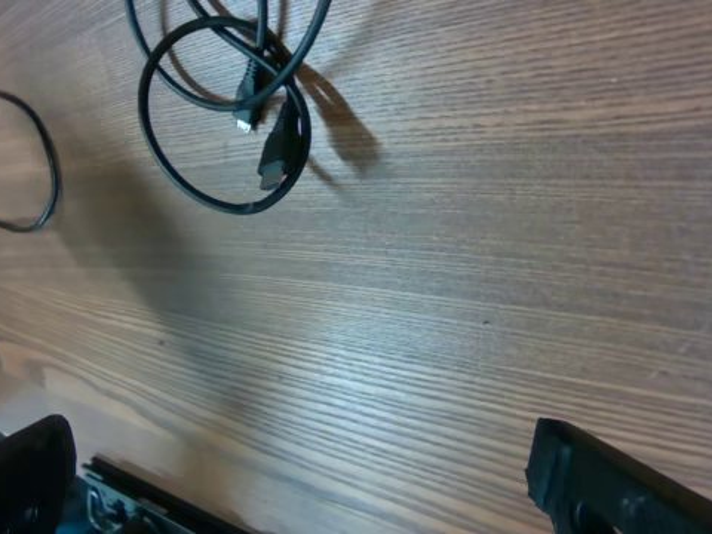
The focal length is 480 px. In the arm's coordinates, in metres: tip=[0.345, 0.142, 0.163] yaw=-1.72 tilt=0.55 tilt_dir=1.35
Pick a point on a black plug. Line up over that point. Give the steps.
Black plug: pixel (282, 143)
Spot straight below the gripper: (501, 223)
Error right in the picture ~ -0.103 m
Error up in the picture ~ 0.033 m
Picture right, in the arm's axes = (cos(yaw), sin(yaw)) = (cos(-1.72), sin(-1.72)) = (-0.149, -0.989)
Picture up, in the arm's axes = (-sin(yaw), cos(yaw)) = (0.989, -0.149)
Move = error right * picture right + error up * picture up = -0.103 * (-0.149, -0.989) + 0.033 * (0.989, -0.149) = (0.048, 0.097) m
Target = tip + move = (0.345, 0.142) + (0.048, 0.097) = (0.393, 0.239) m
Length of the move = sqrt(0.048**2 + 0.097**2) = 0.108 m
Lined up already (within 0.02 m)? 0.108 >= 0.02, so no
